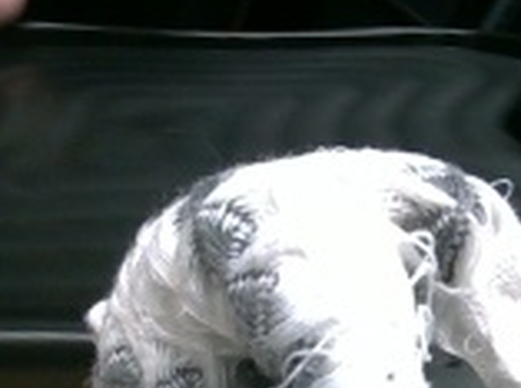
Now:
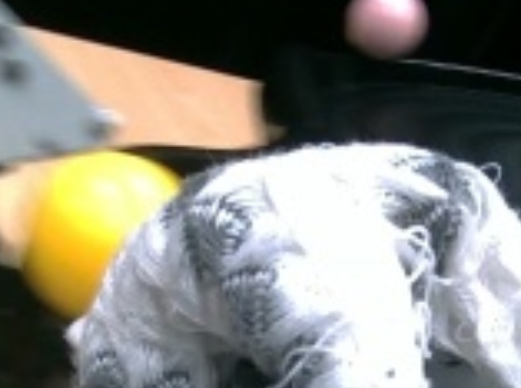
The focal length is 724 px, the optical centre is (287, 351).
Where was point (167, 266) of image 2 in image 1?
moved
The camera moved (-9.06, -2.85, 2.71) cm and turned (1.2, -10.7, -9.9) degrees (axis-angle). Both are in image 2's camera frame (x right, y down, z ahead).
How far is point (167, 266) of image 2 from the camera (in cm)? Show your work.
Match in image 1: it moved, so can't triangulate
Depth ≈ 9.2 cm
